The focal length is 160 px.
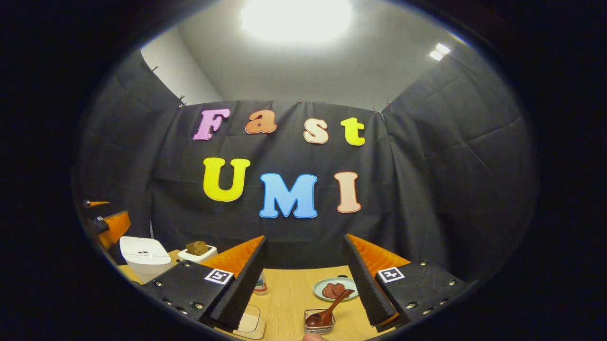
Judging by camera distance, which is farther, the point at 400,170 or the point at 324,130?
the point at 324,130

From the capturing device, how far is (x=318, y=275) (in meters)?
0.601

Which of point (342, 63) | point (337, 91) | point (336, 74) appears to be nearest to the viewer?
point (342, 63)

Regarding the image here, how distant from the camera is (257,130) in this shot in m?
1.023

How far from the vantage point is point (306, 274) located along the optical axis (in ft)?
2.024

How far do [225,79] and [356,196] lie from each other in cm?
295.8

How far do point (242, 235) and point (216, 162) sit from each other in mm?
558

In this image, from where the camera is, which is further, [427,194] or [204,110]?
[204,110]

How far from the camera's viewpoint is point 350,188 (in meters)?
0.968

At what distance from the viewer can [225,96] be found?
247.8 cm

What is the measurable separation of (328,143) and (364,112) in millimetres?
632

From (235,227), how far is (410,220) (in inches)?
42.08

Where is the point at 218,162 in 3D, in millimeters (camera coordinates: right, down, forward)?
(-562, -77, 895)

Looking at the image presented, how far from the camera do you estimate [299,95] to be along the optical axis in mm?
2541

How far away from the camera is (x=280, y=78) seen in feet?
6.938

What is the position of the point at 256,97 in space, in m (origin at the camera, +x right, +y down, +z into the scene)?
(-0.950, -1.701, 2.579)

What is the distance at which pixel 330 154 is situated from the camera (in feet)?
3.470

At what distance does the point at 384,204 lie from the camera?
914mm

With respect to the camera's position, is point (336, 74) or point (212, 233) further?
point (336, 74)

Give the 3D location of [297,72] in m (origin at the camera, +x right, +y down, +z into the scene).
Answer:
(-0.109, -1.835, 1.960)

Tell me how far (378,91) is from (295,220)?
106.62 inches

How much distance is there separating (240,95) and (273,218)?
9.340 feet

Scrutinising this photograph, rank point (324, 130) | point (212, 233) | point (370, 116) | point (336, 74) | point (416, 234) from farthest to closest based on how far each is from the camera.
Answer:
1. point (336, 74)
2. point (370, 116)
3. point (324, 130)
4. point (212, 233)
5. point (416, 234)
